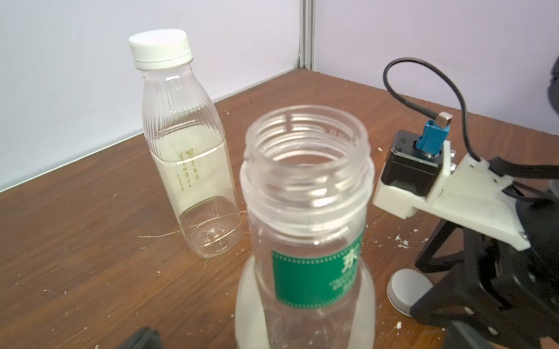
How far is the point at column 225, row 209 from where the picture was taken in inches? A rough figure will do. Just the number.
11
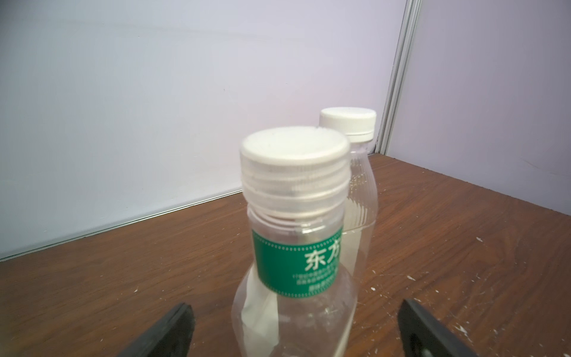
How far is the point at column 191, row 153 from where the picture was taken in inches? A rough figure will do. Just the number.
16
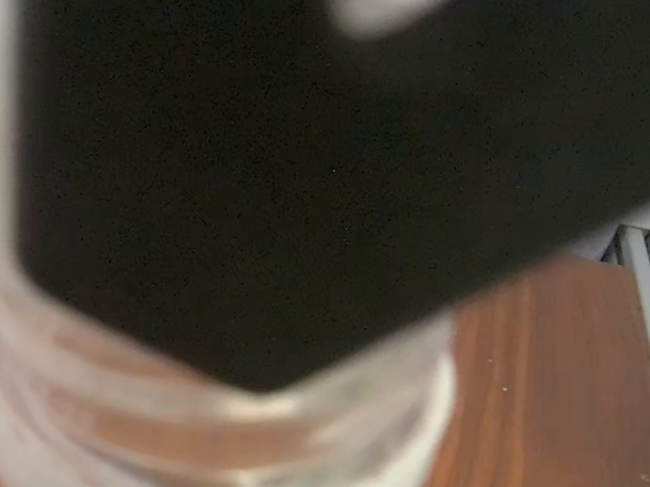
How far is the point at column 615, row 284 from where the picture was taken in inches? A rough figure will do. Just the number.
20
